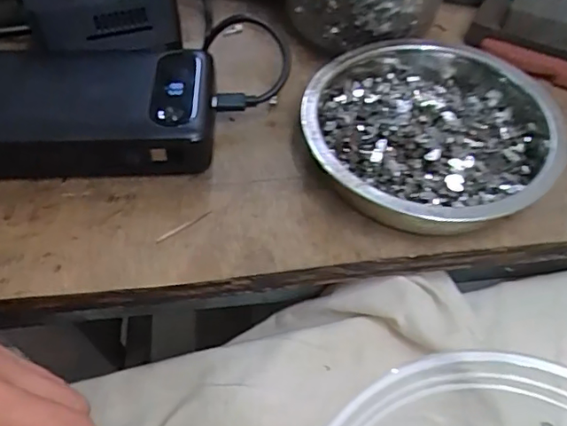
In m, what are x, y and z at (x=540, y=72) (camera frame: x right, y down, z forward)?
(0.149, -0.081, 0.315)

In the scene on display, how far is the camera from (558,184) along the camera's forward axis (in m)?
0.27

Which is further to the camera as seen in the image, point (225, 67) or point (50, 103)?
point (225, 67)

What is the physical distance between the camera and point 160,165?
27.0 centimetres

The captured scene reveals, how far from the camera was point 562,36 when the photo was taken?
0.30 m

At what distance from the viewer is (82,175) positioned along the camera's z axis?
0.891 ft

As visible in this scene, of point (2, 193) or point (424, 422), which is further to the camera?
point (2, 193)

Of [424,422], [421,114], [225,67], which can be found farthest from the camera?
[225,67]

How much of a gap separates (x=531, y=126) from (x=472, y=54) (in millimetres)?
49

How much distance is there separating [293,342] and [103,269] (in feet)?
0.30

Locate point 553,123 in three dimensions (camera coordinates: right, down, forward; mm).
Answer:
(127, -42, 256)

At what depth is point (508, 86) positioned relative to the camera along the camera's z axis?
0.29 m

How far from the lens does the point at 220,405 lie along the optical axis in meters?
0.23

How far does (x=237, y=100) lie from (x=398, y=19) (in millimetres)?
96

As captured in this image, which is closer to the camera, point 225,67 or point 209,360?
point 209,360

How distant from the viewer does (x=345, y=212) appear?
0.853 feet

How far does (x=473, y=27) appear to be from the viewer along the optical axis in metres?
0.33

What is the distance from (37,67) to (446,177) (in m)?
0.22

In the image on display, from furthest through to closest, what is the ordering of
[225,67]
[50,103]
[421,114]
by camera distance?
1. [225,67]
2. [50,103]
3. [421,114]

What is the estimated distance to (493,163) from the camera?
0.836 feet

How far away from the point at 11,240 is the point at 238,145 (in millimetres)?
116

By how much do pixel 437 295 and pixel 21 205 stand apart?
0.650 ft

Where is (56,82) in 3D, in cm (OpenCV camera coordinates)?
(-11.5, -6.6, 28.6)
